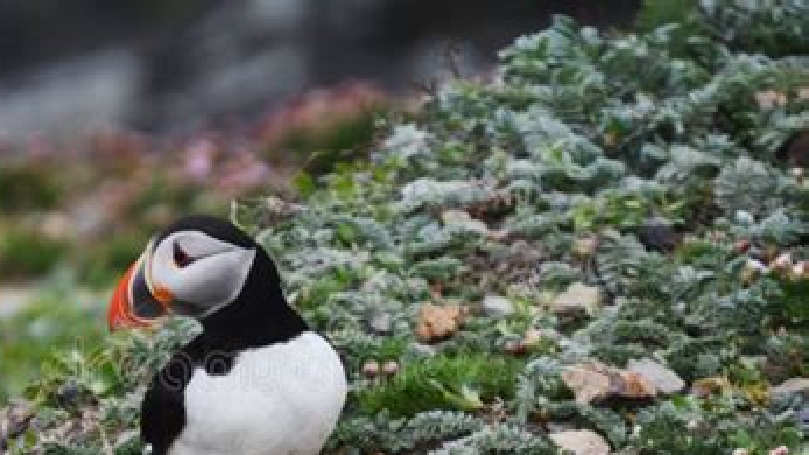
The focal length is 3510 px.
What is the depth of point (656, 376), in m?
14.520
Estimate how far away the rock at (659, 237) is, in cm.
1676.6
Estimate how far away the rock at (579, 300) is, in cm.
1596.1
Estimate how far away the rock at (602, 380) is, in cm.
1421.9
